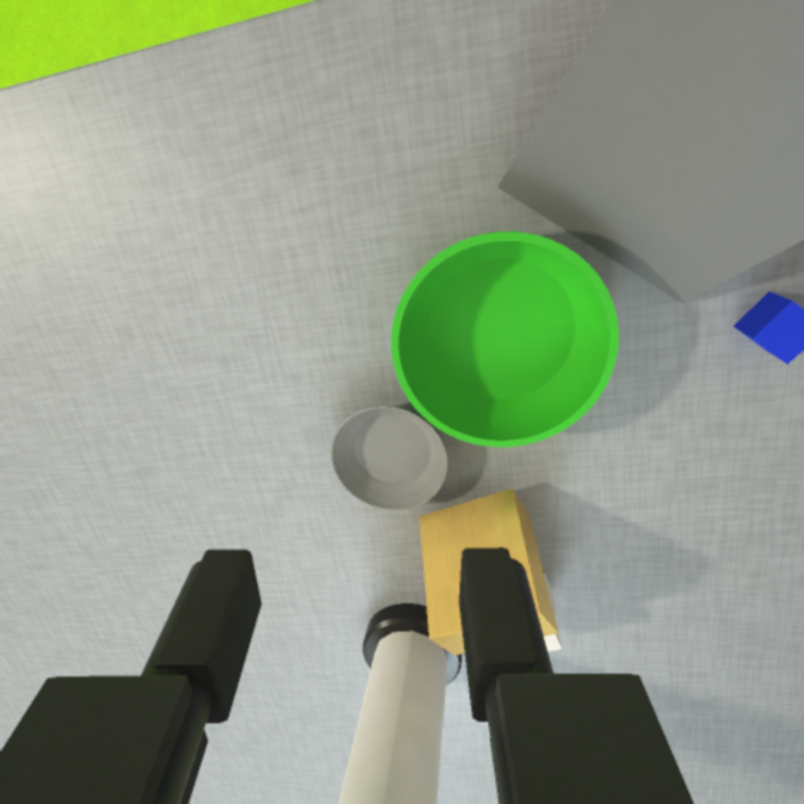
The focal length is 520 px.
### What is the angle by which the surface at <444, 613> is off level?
roughly 63°

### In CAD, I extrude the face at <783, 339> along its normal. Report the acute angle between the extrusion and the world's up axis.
roughly 0°

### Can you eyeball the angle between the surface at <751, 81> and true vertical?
roughly 40°

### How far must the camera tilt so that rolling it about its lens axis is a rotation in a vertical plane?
roughly 65°

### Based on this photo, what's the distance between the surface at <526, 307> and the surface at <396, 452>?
roughly 14 cm

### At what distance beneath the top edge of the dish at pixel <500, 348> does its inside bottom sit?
roughly 4 cm

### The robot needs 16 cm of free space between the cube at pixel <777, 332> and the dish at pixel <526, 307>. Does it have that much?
no

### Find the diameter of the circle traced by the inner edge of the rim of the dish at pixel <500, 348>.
roughly 12 cm

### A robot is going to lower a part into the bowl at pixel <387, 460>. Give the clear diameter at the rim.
roughly 8 cm

